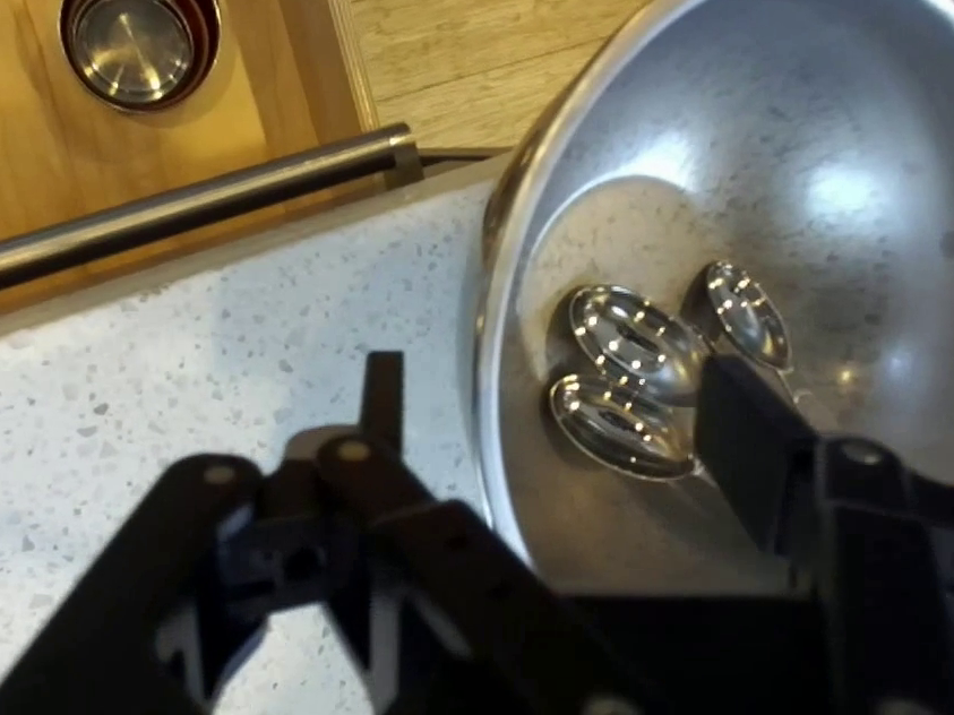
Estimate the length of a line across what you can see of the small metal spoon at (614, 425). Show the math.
Actual size ≈ 4.8 cm
Opposite edges: (549, 393), (695, 466)
Size in the image = sqrt((695 - 549)^2 + (466 - 393)^2) = 163 px
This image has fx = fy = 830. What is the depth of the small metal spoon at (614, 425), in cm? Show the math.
Depth = focal length * actual size / size in the image = 830 * 4.8 / 163 = 24.4 cm
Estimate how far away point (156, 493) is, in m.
0.111
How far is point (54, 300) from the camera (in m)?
0.228
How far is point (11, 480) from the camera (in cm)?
21.1
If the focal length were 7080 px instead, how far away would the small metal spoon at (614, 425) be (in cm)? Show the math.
Depth = focal length * actual size / size in the image = 7080 * 4.8 / 163 = 208.5 cm
